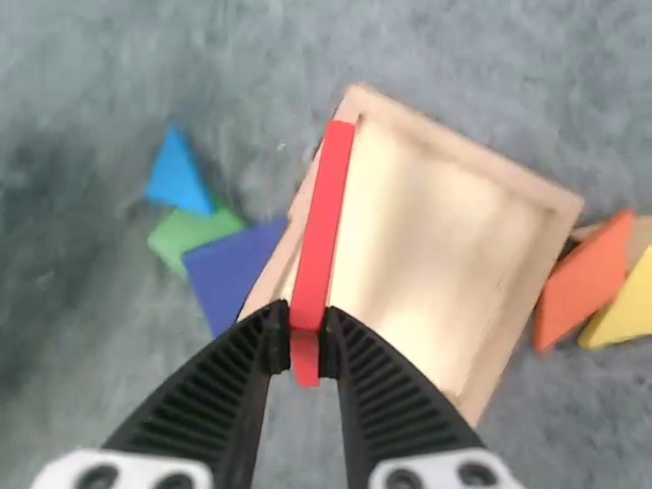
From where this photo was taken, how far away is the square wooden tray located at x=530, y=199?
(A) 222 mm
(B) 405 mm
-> A
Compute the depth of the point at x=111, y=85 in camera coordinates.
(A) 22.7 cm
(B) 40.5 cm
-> A
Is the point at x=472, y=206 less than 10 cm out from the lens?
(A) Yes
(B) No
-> B
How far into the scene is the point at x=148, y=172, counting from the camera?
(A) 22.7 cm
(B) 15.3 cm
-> A
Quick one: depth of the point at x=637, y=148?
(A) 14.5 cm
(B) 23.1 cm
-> B
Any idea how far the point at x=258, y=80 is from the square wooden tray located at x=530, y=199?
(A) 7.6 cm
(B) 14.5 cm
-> B
